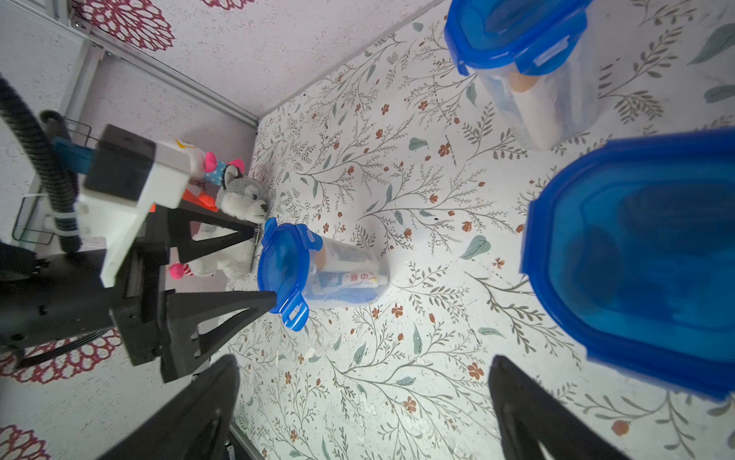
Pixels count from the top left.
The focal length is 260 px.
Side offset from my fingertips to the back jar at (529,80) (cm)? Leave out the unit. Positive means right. +10.7
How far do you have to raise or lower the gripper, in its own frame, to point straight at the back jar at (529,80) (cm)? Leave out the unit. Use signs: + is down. -9.2
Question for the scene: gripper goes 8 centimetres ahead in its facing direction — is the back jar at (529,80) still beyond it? Yes.
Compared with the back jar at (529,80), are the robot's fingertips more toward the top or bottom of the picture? Bottom.
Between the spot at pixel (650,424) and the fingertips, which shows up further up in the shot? The fingertips.
